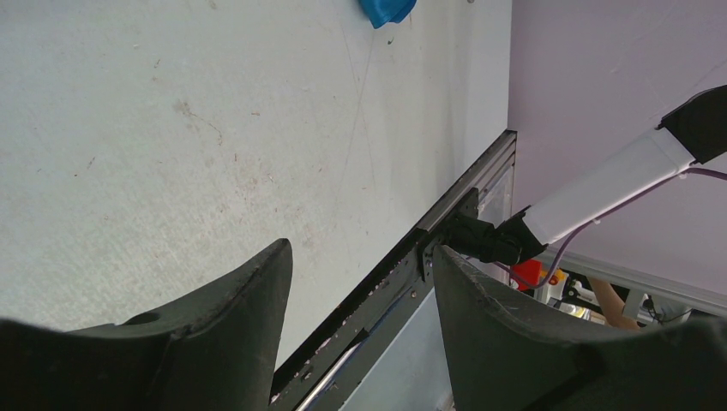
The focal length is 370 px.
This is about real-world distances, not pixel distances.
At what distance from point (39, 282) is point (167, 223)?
74 mm

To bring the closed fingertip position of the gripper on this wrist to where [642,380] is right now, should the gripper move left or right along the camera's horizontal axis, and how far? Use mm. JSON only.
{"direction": "right", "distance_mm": 33}

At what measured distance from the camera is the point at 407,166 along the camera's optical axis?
1.582 ft

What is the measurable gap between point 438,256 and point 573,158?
73.5cm

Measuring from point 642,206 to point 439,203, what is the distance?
0.456 metres

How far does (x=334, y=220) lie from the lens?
1.282ft

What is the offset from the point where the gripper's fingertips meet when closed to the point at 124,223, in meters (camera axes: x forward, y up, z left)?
(0.081, 0.008, 0.150)

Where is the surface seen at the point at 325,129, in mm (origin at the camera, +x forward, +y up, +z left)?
(349, 74, 38)

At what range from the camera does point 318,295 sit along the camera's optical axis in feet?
1.312

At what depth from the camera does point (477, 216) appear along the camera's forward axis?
27.45 inches

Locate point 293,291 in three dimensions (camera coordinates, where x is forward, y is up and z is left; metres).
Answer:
(0.367, -0.084, 0.072)

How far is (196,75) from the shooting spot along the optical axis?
24.4cm

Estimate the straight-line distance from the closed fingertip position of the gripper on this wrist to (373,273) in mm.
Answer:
339

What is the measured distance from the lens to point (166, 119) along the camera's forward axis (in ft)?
0.772

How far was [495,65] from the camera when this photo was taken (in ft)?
2.062

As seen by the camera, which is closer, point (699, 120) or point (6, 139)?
point (6, 139)

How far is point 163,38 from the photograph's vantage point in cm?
22.3

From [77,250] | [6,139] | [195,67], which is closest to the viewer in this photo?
[6,139]

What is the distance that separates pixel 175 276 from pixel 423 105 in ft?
1.155

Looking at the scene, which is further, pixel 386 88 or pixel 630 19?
pixel 630 19

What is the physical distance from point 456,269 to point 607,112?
2.357 ft

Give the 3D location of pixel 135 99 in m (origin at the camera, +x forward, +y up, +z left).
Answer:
(0.219, 0.064, 0.138)

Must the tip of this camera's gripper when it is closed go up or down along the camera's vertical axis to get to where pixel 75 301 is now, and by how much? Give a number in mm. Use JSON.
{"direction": "down", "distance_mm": 39}

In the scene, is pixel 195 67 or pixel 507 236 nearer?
pixel 195 67

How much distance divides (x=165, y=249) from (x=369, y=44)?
0.267m

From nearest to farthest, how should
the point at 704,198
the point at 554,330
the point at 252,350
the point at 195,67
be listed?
1. the point at 554,330
2. the point at 252,350
3. the point at 195,67
4. the point at 704,198

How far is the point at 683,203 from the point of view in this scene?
0.682m
